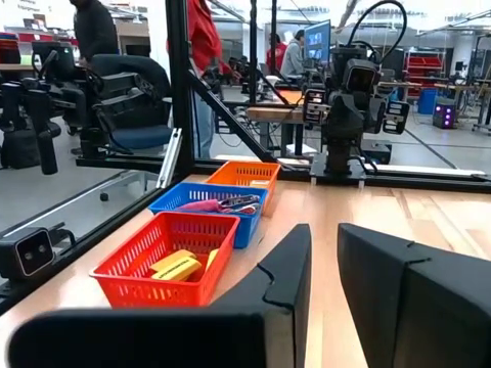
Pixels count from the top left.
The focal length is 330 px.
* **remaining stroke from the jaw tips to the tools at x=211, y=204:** 13.9 inches
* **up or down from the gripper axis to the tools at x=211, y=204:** down
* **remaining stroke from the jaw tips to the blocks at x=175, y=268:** 8.9 inches
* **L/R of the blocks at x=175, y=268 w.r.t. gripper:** left
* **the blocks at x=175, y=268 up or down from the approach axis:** down
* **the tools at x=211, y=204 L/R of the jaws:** left
